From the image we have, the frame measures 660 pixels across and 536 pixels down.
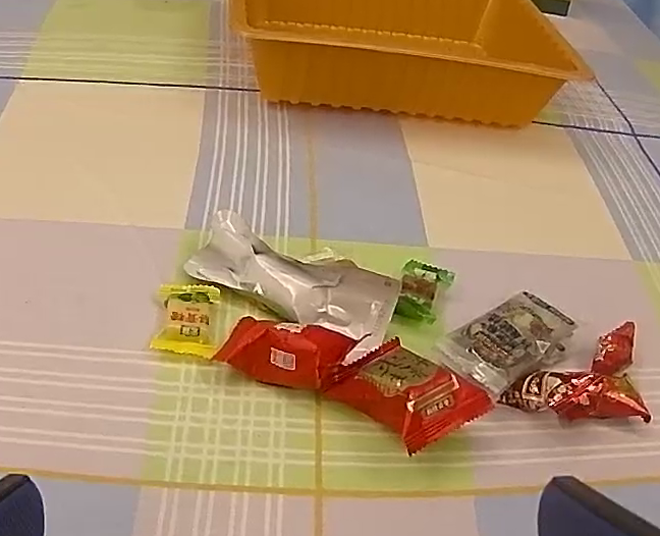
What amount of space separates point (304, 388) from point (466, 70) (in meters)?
0.283

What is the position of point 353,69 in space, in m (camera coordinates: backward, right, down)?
(-0.529, 0.018, -0.141)

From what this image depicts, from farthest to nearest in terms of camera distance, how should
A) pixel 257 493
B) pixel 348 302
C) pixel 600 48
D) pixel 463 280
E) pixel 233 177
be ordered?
pixel 600 48 > pixel 233 177 > pixel 463 280 > pixel 348 302 > pixel 257 493

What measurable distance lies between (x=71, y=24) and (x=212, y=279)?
13.99 inches

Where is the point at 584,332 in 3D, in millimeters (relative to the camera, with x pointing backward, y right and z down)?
(-428, 149, 37)

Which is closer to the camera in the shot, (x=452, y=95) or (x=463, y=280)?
(x=463, y=280)

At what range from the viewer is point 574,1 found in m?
0.883

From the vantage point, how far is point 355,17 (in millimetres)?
682

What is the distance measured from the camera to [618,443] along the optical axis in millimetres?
366

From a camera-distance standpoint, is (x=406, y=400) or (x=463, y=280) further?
(x=463, y=280)

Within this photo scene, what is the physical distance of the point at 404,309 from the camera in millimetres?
409

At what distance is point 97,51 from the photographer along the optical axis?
594 millimetres

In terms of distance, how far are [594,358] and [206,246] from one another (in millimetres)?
219

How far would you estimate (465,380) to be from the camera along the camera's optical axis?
34.1 cm

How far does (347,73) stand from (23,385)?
12.44 inches

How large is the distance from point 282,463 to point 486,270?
0.192 meters

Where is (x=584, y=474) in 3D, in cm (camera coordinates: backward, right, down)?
(-34.9, 12.6, 10.0)

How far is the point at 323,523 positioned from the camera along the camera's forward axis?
309 millimetres

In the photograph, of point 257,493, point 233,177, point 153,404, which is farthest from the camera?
point 233,177

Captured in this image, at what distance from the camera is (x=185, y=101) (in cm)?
55.3

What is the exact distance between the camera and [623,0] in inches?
38.91

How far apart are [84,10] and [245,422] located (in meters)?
0.473

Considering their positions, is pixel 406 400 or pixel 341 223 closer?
pixel 406 400
